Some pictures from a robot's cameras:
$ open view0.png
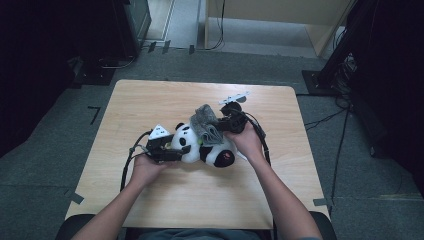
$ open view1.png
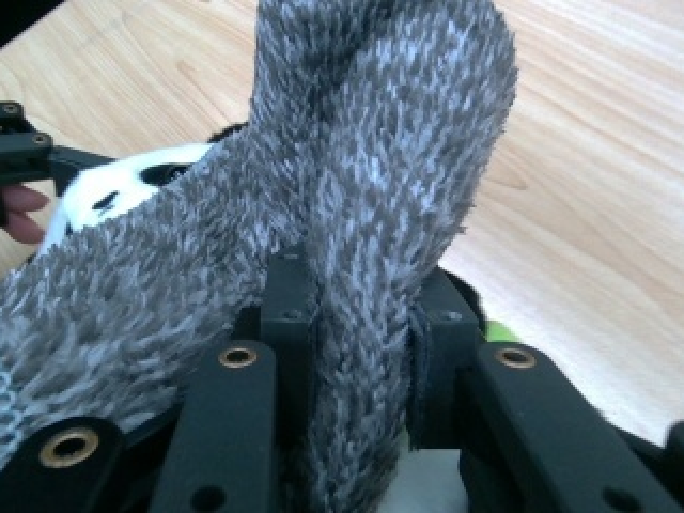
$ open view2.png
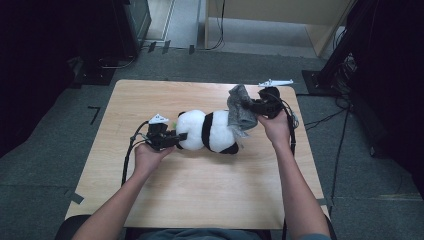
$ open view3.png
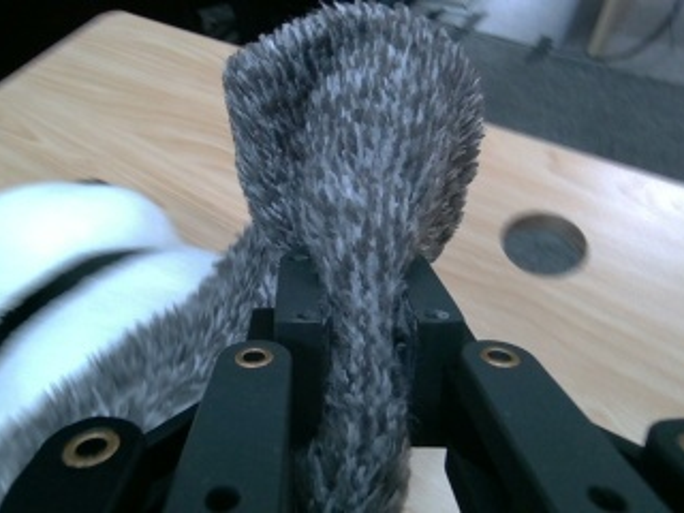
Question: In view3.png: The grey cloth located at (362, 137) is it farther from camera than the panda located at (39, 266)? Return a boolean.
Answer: false

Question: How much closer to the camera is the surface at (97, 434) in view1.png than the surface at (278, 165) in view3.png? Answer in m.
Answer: 0.047 metres

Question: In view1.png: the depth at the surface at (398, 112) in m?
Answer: 0.089 metres

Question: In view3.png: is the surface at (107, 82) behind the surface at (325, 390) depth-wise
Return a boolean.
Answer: true

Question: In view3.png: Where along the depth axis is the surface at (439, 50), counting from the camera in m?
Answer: 0.097 metres

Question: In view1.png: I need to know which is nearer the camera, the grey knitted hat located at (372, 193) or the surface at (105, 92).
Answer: the grey knitted hat located at (372, 193)

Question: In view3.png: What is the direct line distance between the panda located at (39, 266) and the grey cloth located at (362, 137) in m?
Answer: 0.158 metres

